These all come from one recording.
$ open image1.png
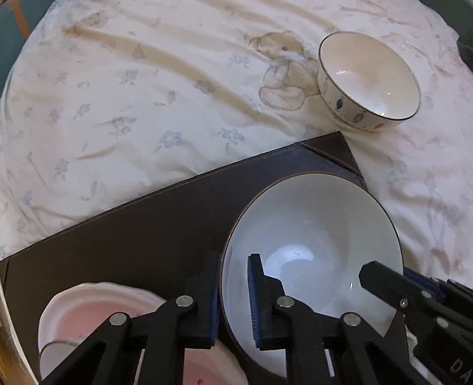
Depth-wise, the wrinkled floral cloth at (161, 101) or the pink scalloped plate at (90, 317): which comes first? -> The pink scalloped plate.
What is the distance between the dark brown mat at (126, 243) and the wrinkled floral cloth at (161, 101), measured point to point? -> 150 millimetres.
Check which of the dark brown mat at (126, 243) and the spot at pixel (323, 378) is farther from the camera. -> The dark brown mat at (126, 243).
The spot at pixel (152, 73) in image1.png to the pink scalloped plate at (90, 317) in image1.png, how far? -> 265 millimetres.
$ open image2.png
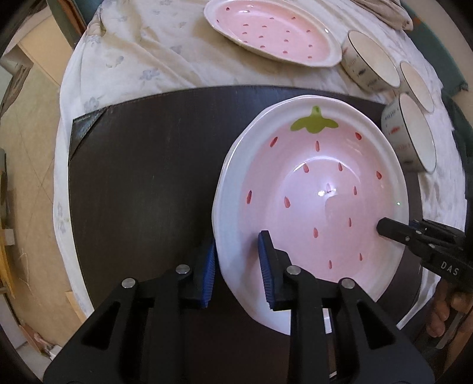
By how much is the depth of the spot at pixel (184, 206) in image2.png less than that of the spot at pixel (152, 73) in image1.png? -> 85 millimetres.
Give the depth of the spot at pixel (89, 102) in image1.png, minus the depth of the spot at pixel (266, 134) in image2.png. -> 98 millimetres.
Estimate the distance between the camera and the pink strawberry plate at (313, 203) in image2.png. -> 147 millimetres.
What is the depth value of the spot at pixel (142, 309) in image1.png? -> 124 millimetres.
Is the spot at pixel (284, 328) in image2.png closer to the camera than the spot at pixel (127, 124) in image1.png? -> Yes.
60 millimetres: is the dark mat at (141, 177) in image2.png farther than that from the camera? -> Yes.
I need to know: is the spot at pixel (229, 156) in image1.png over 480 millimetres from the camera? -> No.
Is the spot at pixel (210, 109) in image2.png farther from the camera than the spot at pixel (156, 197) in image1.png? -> No.
